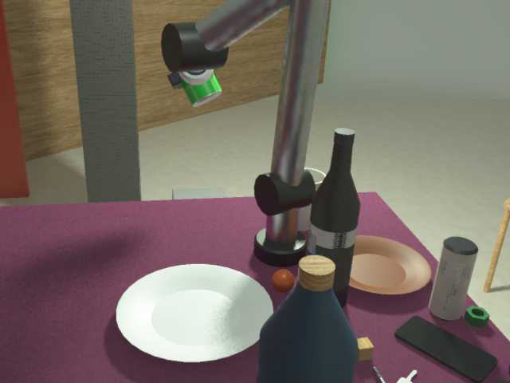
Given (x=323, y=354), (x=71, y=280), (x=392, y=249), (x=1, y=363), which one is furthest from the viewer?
(x=392, y=249)

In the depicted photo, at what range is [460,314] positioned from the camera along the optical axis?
0.886 metres

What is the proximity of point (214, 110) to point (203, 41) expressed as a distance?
4.142 meters

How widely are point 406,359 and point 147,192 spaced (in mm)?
2716

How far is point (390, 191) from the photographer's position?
139.91 inches

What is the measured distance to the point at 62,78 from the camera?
3.717m

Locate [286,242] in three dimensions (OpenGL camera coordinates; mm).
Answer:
(59, -94, -1008)

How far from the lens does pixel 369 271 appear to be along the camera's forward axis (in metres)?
1.003

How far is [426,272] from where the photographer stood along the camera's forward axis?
0.984 metres

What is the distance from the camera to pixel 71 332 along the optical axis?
82.0 centimetres

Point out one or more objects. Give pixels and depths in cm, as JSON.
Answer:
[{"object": "nut", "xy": [476, 316], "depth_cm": 87.6}, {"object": "plate", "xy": [387, 266], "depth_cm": 102.1}]

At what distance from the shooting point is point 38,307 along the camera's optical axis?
86.9 cm

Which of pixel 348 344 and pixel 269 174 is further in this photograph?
pixel 269 174

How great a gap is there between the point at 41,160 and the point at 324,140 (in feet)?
7.085

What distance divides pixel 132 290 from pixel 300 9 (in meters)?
0.519

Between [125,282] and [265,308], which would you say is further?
[125,282]

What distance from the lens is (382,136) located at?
4544mm

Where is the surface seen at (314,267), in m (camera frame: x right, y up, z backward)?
(0.049, -0.063, -0.445)
